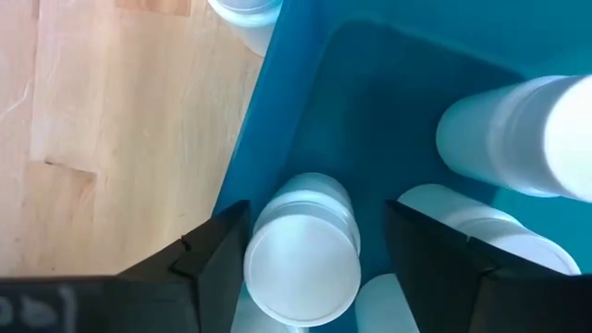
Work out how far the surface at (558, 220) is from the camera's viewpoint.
5.9 inches
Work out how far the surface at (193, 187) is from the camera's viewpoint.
6.6 inches
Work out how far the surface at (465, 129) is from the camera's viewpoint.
4.8 inches
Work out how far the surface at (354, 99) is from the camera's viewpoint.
6.1 inches
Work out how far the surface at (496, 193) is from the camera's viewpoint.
6.0 inches
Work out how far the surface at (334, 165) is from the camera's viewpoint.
6.3 inches
